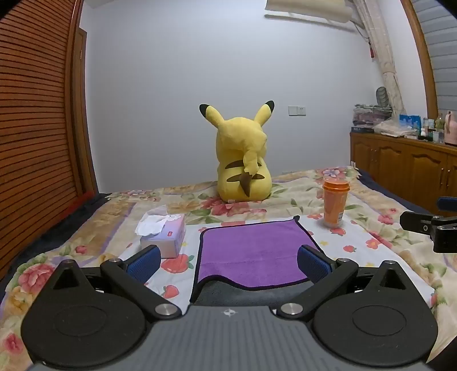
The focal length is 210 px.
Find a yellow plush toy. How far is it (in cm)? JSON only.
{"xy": [243, 174], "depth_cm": 81.5}
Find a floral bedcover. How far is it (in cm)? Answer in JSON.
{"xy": [297, 193], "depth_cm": 91.3}
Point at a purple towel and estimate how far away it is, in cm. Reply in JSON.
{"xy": [256, 255], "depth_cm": 47.5}
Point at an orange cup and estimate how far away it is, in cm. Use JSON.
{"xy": [335, 189], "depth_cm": 52.8}
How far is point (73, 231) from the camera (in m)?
0.587
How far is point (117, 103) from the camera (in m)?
1.581
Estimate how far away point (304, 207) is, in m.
0.775
